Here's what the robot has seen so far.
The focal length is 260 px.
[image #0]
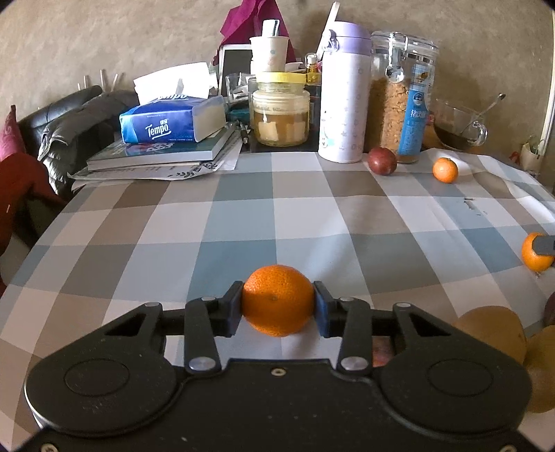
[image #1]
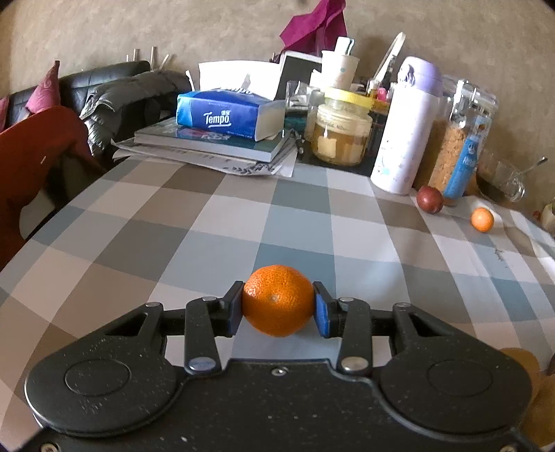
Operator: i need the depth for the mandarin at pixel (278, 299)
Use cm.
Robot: 12.4
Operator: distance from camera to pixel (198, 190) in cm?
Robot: 27.2
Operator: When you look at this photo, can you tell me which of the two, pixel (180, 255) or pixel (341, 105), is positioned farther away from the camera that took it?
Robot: pixel (341, 105)
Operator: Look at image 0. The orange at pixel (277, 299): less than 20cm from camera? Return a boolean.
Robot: True
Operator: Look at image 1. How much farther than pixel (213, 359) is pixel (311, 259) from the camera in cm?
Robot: 14.8
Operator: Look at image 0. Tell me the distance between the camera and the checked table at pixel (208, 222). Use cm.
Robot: 23.5
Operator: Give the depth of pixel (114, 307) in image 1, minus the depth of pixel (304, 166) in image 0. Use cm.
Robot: -18.7
